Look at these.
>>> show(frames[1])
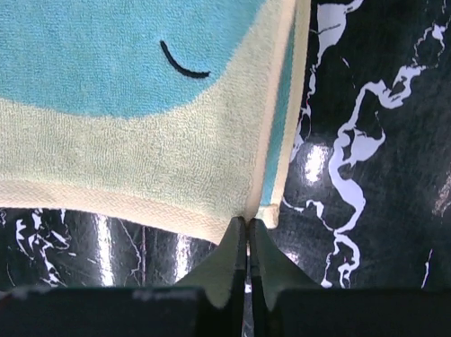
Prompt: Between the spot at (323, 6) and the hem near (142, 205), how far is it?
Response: 12.1 centimeters

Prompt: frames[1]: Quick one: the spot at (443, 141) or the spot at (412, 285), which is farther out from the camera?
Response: the spot at (412, 285)

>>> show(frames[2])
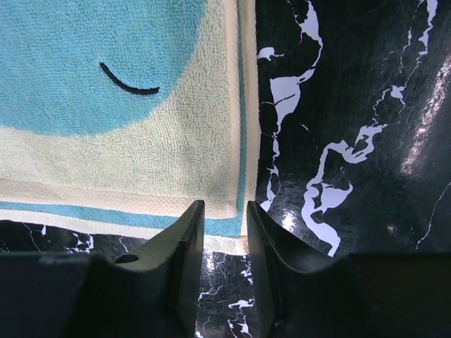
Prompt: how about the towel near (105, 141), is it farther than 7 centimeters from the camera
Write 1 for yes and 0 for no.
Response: 1

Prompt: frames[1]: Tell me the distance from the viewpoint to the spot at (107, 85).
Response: 16.9 centimeters

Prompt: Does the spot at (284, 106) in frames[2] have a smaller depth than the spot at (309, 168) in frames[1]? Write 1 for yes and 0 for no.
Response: 1

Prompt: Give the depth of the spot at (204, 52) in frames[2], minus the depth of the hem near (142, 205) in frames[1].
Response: -4.9 centimeters

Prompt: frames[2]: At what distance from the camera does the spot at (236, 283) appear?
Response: 21.2 centimeters

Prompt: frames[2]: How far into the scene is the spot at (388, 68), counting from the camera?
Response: 11.0 centimeters

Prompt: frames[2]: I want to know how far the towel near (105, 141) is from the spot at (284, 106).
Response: 10.2 centimeters

